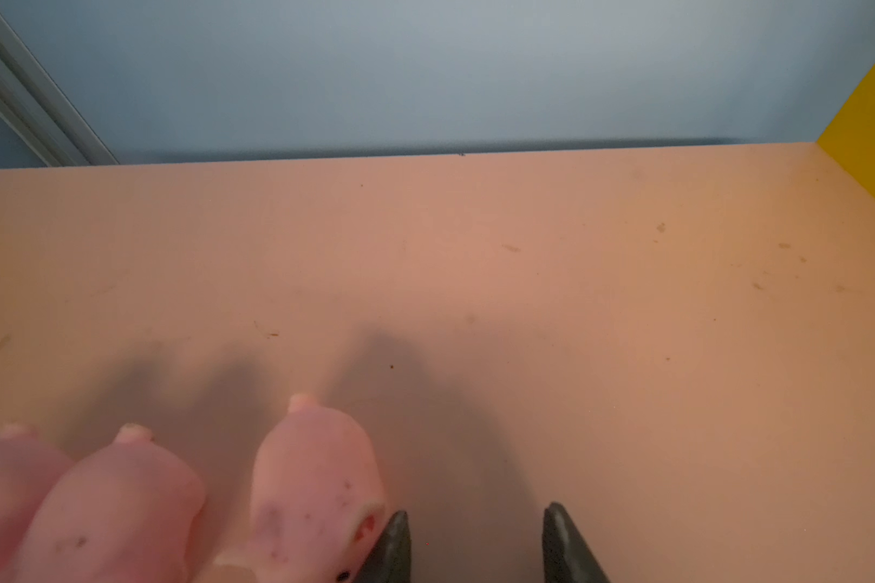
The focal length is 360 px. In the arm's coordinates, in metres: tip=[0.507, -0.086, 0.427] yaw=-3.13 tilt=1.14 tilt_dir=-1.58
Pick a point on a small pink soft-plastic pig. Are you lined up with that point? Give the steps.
Small pink soft-plastic pig: at (331, 526)
Where the gripper would land, going straight down: (473, 521)
Offset right in the picture ≈ -0.031 m
Offset up in the picture ≈ -0.005 m
Picture right, in the arm's axes = (cos(yaw), sin(yaw)) = (cos(-3.13), sin(-3.13)) = (-1.000, -0.012)
Picture up, in the arm's axes = (-sin(yaw), cos(yaw)) = (0.012, -1.000)
Move = offset right × picture right + offset up × picture up = -0.031 × (-1.000, -0.012) + (-0.005) × (0.012, -1.000) = (0.031, 0.005) m
New position = tip + move = (0.507, -0.086) + (0.031, 0.005) = (0.538, -0.081) m
Length of the move = √(0.031² + 0.005²) = 0.031 m
Lined up (within 0.02 m)? 0.031 ≥ 0.02, so no
